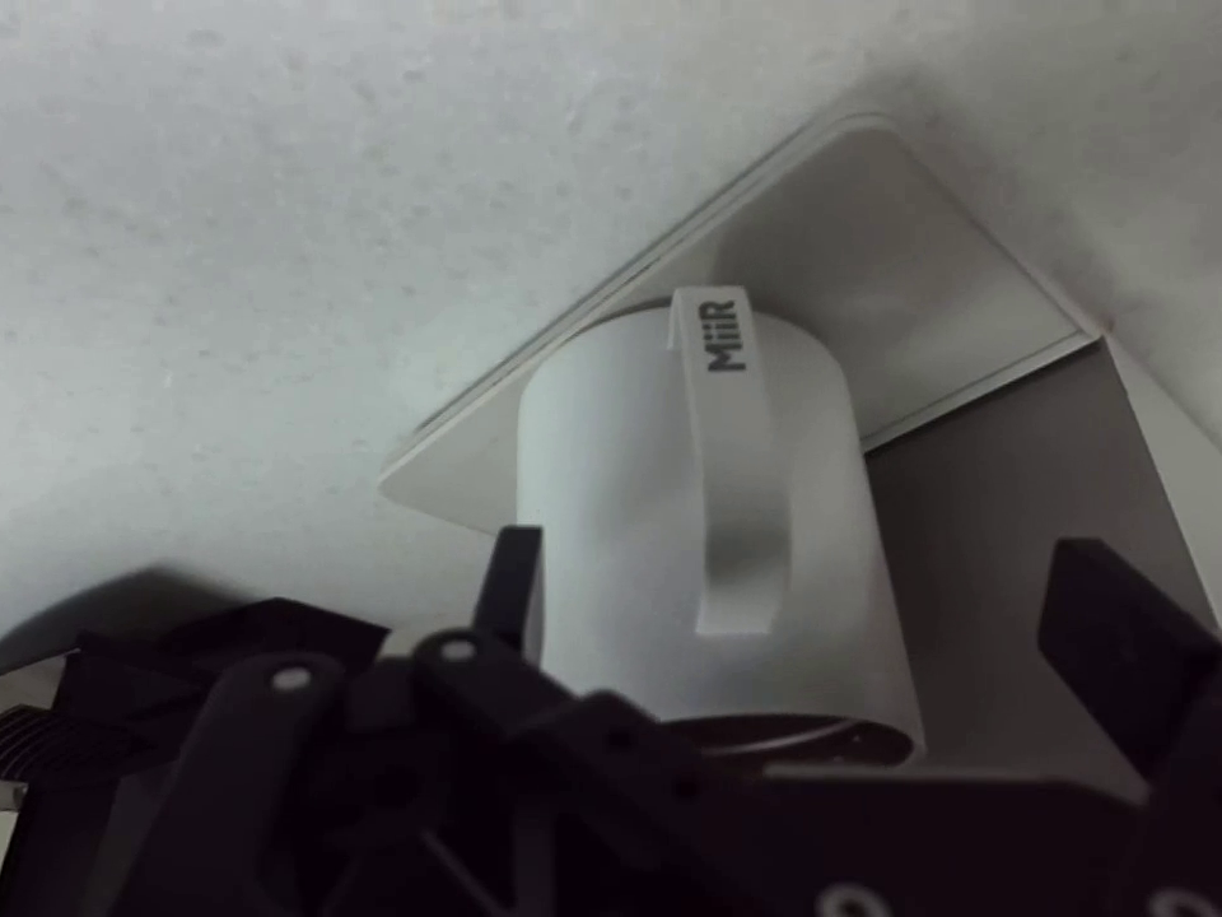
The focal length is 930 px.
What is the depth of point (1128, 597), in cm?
13.6
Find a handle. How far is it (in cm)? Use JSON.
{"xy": [741, 482], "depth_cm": 15.3}
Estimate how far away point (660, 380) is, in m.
0.193
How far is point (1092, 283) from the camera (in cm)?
24.6
